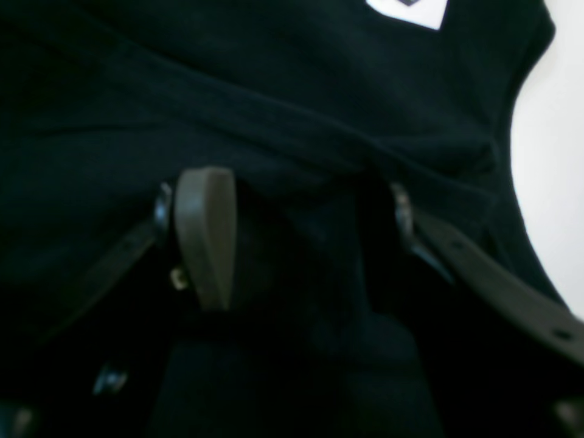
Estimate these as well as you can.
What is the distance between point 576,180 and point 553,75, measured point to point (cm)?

Estimated: 5.0 cm.

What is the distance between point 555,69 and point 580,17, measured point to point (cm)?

Estimated: 3.1 cm.

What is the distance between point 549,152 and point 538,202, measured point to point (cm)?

Estimated: 2.4 cm.

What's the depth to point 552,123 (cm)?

The camera is 14.9 cm from point 552,123.

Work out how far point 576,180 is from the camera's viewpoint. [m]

Its depth is about 0.149 m.

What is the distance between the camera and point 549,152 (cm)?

It's roughly 14.9 cm from the lens.

